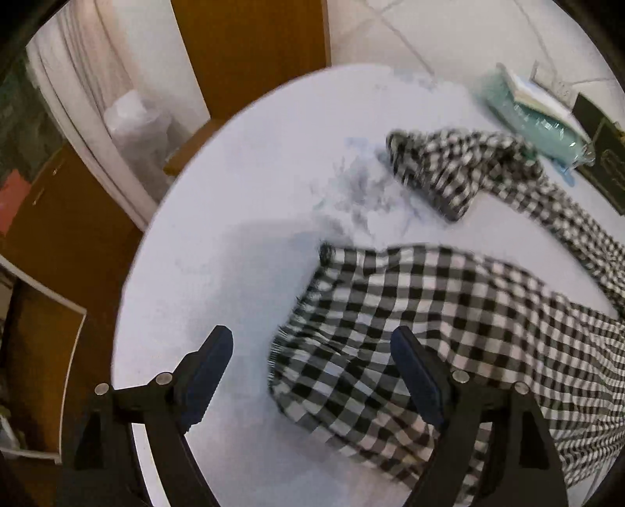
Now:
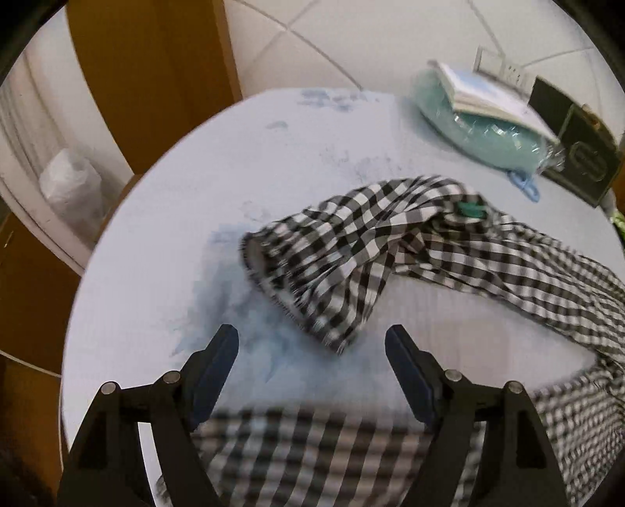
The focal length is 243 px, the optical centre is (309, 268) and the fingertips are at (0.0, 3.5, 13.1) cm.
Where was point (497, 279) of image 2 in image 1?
[546, 209]
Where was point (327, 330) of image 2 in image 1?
[452, 197]
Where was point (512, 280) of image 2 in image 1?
[556, 215]
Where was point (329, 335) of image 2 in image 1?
[452, 201]
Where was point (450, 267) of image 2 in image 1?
[516, 193]
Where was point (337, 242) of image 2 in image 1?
[449, 154]
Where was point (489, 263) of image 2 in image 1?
[540, 198]
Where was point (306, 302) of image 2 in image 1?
[435, 181]
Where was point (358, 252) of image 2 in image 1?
[464, 157]
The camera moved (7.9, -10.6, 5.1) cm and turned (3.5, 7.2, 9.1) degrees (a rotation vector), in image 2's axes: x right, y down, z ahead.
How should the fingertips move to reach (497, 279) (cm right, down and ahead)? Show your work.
Same point in image 1: (546, 209)
Lens distortion: too large to triangulate
Estimated depth: about 16.3 cm
Right of the camera: about 16.2 cm
Down from the camera: about 0.9 cm
From the fingertips = (right, down, depth) - fingertips = (16.2, 0.9, 16.3) - (0.0, 3.5, 13.1) = (16.2, -2.6, 3.2) cm
Is that point where the fingertips would close? no
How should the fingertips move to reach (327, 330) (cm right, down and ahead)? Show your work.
Same point in image 1: (452, 197)
Lens distortion: too large to triangulate
Estimated depth: about 15.2 cm
Right of the camera = (x - centre x) * depth / focal length = (327 - 309) * 15.2 / 243 = 1.1 cm
Down from the camera = (y - centre y) * depth / focal length = (330 - 268) * 15.2 / 243 = 3.9 cm
From the fingertips = (right, down, depth) - fingertips = (1.1, 3.9, 15.2) - (0.0, 3.5, 13.1) = (1.1, 0.4, 2.1) cm
Is that point where the fingertips would close? no
